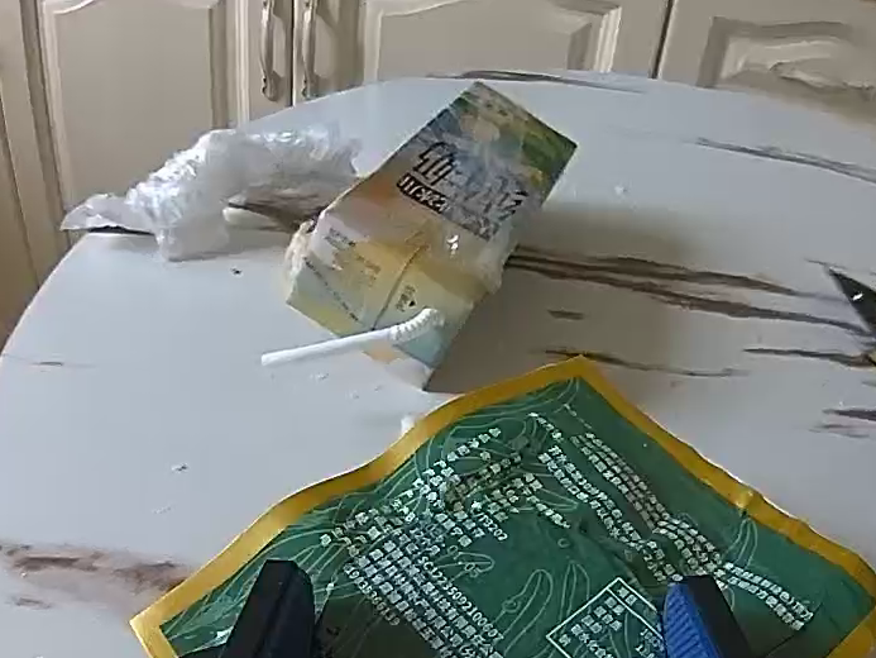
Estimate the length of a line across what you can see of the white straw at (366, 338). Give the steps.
Physical size ~ 5.6 cm
Edges: (266, 366), (440, 318)
Size in the image = sqrt((440 - 266)**2 + (366 - 318)**2) = 180 px
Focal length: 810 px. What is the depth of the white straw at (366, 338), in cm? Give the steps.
Distance from the camera = focal length * physical size / size in the image = 810 * 5.6 / 180 = 25.2 cm
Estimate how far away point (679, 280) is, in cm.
30.8
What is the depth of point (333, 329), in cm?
25.2
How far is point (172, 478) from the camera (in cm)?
20.2
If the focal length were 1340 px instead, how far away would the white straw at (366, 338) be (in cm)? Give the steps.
Distance from the camera = focal length * physical size / size in the image = 1340 * 5.6 / 180 = 41.7 cm
